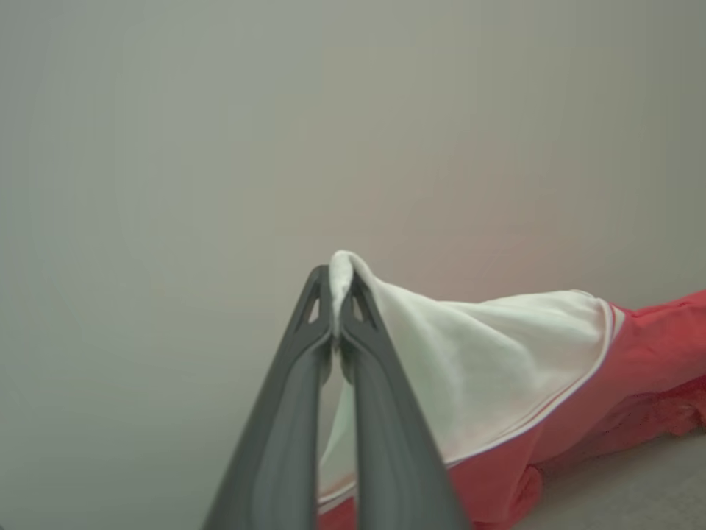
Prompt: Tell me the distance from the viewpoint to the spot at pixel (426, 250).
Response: Approx. 356 millimetres.

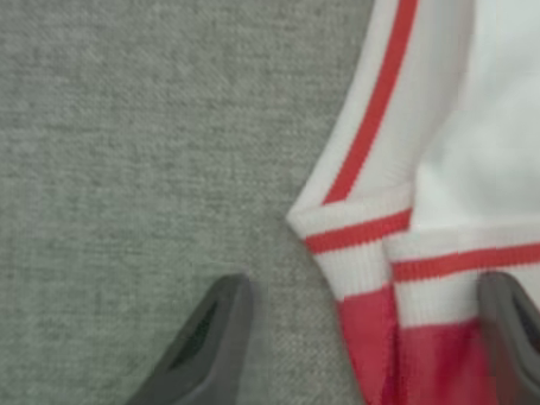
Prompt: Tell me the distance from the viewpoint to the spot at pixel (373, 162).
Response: Approx. 100 millimetres.

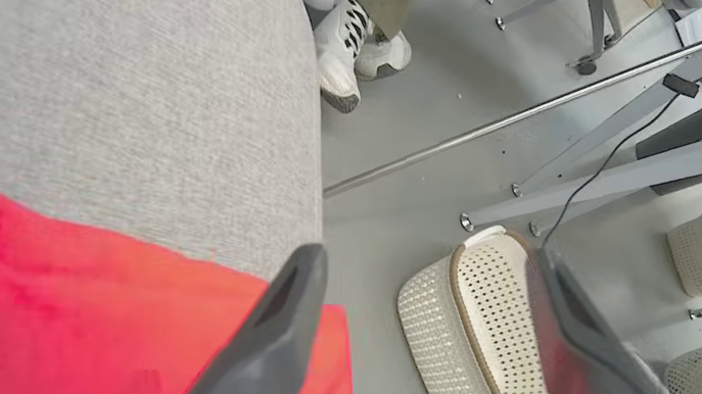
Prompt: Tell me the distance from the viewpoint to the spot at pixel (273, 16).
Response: Approx. 353 millimetres.

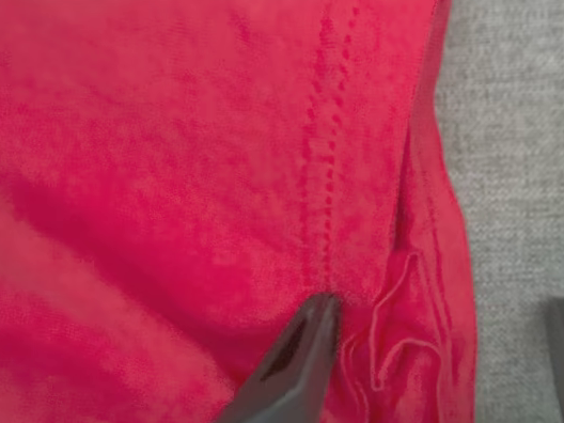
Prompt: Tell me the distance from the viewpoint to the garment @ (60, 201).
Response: Approx. 125 millimetres.

